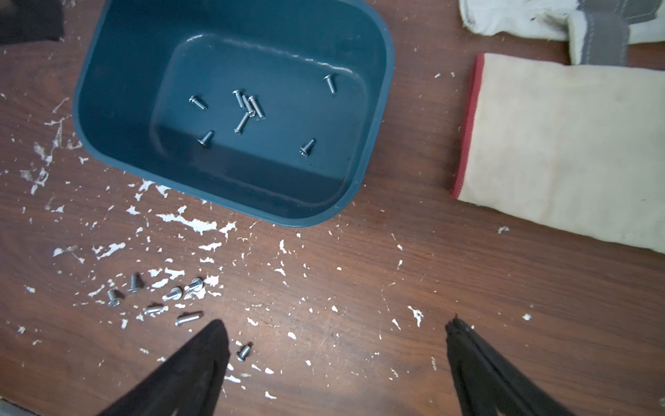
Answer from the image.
What move do the gripper fingers need, in their own frame, to reach the screw at x=195, y=100? Report lengths in inches. -> left: 5.9 inches, up: 2.7 inches, forward: 8.0 inches
What move do the gripper fingers need, in their own frame, to reach the dark teal plastic storage box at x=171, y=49? Report lengths in inches. -> left: 6.9 inches, up: 4.4 inches, forward: 8.9 inches
